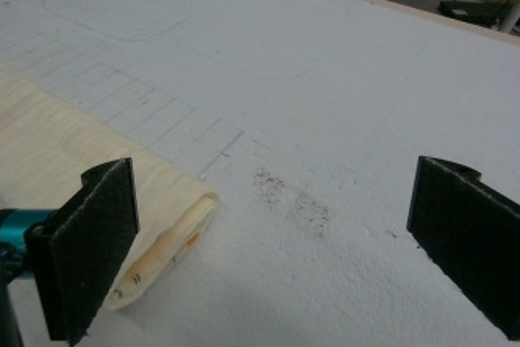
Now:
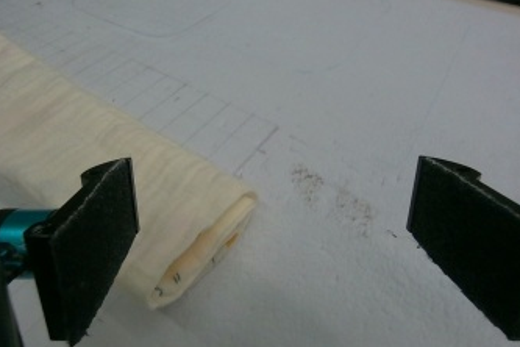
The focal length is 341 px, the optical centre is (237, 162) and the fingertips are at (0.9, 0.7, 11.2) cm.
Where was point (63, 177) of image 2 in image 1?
[26, 180]
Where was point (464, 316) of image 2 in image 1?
[409, 310]
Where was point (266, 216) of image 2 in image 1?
[227, 217]
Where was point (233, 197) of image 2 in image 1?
[193, 198]
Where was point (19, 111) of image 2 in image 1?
out of view
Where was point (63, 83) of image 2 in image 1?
[27, 85]
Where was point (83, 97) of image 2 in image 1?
[48, 100]
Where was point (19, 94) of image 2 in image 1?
out of view
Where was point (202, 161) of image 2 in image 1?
[165, 164]
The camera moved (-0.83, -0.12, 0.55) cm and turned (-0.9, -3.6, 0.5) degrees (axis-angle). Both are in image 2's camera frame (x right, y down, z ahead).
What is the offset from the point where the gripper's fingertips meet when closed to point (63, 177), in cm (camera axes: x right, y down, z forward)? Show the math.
Same point in image 1: (26, 180)
Lens distortion: small
Without the rotation = (26, 180) rotated by (0.9, 3.6, -0.5) degrees = (55, 176)
Disparity in x = 55 − 63 = -8 px, too small to triangulate
Depth ≈ 16.8 cm
Right of the camera = (x − centre x) × depth / focal length = (63 − 237) × 16.8 / 341 = -8.6 cm
Down from the camera = (y − centre y) × depth / focal length = (177 − 162) × 16.8 / 341 = 0.7 cm
From the fingertips = (right, down, depth) − fingertips = (-8.6, 0.7, 16.8) − (0.9, 0.7, 11.2) = (-9.5, 0.0, 5.6) cm
Between the fingers? no
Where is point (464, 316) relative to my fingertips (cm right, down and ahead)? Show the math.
Same point in image 1: (409, 310)
Lens distortion: small
Without the rotation = (409, 310) rotated by (0.9, 3.6, -0.5) degrees = (437, 307)
Disparity in x = 437 − 464 = -27 px
Pixels from centre = 437 − 237 = 200 px
Depth = (focal length × move right − pixels from centre × move ahead) / disparity = (341 × (-0.83) − 200 × 0.55) / (-27) = (-283.03 − 110) / (-27) = -393.03 / (-27) = 14.6 cm
Right of the camera ≈ 9.9 cm
Down from the camera ≈ 6.7 cm
From the fingertips = (right, down, depth) − fingertips = (9.9, 6.7, 14.6) − (0.9, 0.7, 11.2) = (9.0, 6.0, 3.4) cm
Between the fingers? no
